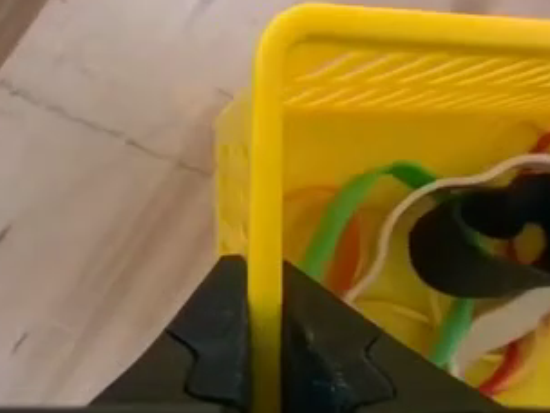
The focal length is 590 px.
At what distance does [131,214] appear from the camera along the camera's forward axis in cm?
15.1

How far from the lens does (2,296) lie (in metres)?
0.143

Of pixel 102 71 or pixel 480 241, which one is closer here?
pixel 102 71

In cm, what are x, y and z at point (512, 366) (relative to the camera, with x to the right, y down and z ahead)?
(7.0, 4.7, 18.6)

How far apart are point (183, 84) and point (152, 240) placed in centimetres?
4.2

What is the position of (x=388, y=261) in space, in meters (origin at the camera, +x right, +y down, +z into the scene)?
(0.031, 0.015, 0.172)

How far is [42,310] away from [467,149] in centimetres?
12.5

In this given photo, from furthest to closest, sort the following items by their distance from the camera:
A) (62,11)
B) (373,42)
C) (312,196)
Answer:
(312,196), (62,11), (373,42)

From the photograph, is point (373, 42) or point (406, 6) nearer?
point (373, 42)

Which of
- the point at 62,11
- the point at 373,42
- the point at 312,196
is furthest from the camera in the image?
the point at 312,196

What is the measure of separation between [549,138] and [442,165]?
0.035 m

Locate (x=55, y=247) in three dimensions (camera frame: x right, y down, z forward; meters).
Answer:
(-0.057, 0.011, 0.146)

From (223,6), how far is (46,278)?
0.085 metres

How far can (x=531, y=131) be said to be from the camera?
0.592 ft

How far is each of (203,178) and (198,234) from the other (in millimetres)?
15

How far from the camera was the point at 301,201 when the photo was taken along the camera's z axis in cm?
16.2

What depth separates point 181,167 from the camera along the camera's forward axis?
0.154 meters

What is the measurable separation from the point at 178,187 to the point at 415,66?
7.0 centimetres

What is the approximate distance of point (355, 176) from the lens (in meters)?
0.166

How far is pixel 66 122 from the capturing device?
0.471ft

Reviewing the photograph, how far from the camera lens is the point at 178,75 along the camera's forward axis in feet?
0.496

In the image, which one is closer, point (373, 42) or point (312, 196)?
point (373, 42)

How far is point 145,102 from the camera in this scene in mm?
149
